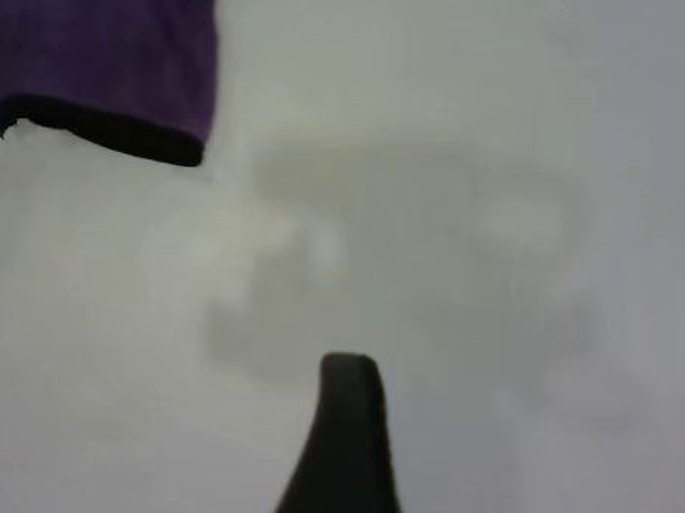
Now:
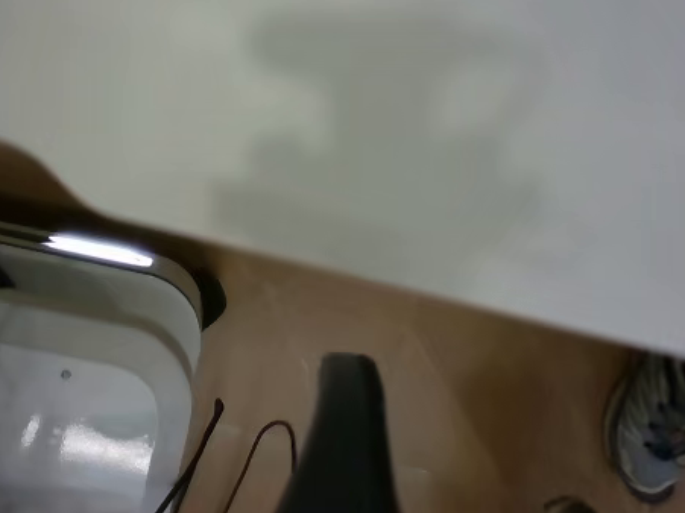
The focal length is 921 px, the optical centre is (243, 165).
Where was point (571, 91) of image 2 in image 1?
out of view
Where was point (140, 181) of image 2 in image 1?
out of view
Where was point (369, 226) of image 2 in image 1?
out of view
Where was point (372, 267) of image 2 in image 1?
out of view
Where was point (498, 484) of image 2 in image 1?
out of view
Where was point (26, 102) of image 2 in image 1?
out of view
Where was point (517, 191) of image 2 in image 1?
out of view
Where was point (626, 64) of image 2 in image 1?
out of view
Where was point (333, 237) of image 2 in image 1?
out of view
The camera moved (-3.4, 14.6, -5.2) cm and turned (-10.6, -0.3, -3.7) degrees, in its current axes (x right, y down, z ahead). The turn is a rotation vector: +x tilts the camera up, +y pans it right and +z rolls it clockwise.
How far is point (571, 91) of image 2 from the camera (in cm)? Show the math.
Match in image 1: out of view, so can't triangulate
Estimated depth ≈ 46.3 cm
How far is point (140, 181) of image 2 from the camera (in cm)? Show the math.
Match in image 1: out of view, so can't triangulate
Estimated depth ≈ 46.5 cm
